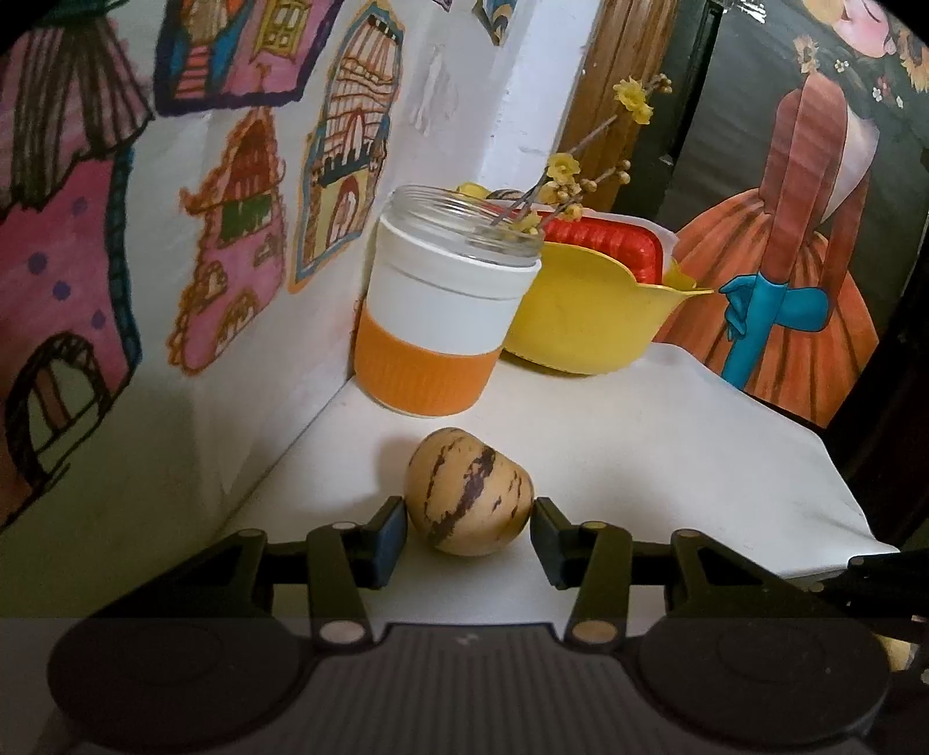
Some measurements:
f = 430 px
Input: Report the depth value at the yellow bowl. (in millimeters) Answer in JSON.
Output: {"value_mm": 260}
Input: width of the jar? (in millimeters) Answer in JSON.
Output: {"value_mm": 73}
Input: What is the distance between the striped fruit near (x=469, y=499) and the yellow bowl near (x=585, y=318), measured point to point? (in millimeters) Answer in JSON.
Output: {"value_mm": 164}
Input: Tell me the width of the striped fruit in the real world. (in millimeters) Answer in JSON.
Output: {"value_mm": 46}
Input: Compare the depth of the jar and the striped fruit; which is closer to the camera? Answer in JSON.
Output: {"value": "striped fruit"}
